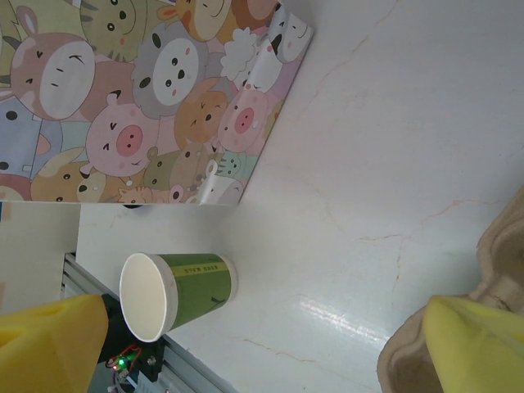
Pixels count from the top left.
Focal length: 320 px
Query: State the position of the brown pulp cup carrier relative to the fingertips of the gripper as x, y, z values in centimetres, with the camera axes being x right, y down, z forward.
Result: (10.5, 9.3, 13.9)
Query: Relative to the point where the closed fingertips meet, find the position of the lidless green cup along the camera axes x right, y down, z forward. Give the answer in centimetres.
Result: (-8.7, 5.4, 20.4)
